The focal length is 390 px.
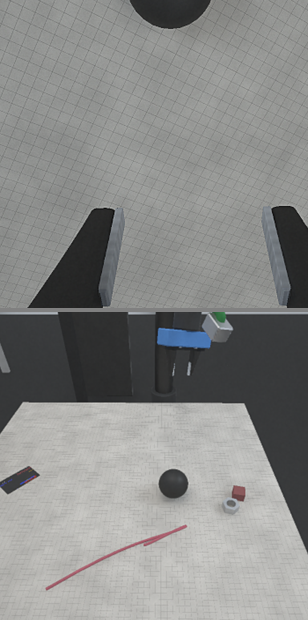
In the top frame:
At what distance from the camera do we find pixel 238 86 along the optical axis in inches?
14.29

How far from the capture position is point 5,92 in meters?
0.338

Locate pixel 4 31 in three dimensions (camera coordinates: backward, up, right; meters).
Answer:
(-0.318, 0.099, -0.120)

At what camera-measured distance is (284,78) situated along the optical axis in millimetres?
366

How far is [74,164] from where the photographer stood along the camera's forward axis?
1.229 ft

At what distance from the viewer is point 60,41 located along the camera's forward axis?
0.326 metres

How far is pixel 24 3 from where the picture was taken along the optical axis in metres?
0.310

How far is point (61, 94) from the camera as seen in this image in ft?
1.133

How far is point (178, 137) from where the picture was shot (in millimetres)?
377

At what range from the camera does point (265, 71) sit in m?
0.360
